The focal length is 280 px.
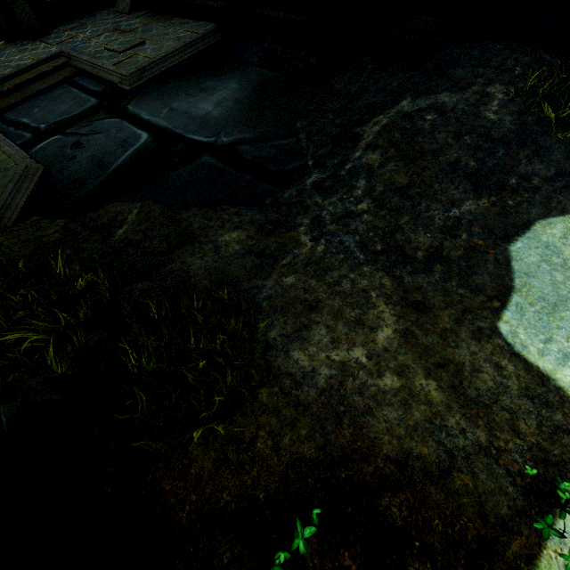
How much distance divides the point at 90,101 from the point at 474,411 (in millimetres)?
9395

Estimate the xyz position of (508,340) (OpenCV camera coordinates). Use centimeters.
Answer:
(204, 51, 260)

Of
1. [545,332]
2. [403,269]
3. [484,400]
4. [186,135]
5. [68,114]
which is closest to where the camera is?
[484,400]

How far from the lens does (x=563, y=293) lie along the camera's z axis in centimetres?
281

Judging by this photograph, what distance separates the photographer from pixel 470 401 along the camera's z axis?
232cm

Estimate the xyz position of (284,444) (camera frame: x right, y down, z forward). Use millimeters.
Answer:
(-3, 1220, 2176)

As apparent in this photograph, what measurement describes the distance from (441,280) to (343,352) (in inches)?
56.3

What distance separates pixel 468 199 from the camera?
360 centimetres

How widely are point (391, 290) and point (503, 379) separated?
1.23m

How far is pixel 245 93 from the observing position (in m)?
6.27

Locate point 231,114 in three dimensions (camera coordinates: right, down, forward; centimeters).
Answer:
(-111, -351, 587)

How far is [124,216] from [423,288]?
443cm

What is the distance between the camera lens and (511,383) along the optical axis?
93.5 inches

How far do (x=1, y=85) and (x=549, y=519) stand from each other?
1248 centimetres

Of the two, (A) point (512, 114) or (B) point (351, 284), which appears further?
(A) point (512, 114)

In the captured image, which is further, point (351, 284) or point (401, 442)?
point (351, 284)

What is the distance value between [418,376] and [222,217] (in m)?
3.29

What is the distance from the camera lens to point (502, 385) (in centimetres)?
237

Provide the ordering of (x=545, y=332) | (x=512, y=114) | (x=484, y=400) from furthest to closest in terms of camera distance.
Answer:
(x=512, y=114) > (x=545, y=332) > (x=484, y=400)

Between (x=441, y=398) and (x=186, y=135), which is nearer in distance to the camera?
(x=441, y=398)

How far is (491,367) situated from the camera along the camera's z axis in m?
2.47

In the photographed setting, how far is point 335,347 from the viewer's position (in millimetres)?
2723

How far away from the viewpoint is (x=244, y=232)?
157 inches
